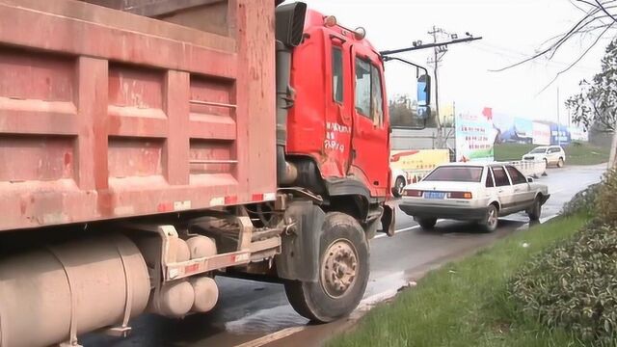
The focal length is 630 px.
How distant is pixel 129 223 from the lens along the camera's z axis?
13.6 ft

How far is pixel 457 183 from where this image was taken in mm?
13750

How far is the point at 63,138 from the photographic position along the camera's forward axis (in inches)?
134

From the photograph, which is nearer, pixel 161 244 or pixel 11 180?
pixel 11 180

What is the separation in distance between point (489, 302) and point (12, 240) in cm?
344

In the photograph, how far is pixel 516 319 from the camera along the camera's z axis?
14.6 ft

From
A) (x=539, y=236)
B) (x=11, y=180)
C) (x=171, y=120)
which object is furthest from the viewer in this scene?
(x=539, y=236)

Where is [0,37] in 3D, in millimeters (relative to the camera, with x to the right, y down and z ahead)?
(-1485, -658, 3023)

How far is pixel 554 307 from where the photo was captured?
4180 millimetres

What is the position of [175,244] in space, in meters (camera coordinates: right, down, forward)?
(-0.89, 0.48, 4.21)

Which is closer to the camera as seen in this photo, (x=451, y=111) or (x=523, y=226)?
(x=523, y=226)

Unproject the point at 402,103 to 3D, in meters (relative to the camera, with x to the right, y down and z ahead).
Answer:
(8.27, -6.15, 55.16)

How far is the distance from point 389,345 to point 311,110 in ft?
7.83

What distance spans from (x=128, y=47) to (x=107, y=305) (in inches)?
61.4

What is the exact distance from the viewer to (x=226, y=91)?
462cm

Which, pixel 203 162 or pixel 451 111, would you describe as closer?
pixel 203 162

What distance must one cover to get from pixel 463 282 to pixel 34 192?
4475 millimetres

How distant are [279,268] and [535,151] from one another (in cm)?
4937

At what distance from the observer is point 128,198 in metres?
3.73

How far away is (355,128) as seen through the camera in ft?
21.8

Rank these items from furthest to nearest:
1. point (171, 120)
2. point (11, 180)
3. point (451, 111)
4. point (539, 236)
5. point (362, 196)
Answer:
point (451, 111) > point (539, 236) > point (362, 196) > point (171, 120) > point (11, 180)

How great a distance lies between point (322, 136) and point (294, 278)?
138 centimetres

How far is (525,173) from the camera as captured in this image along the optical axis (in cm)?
3591
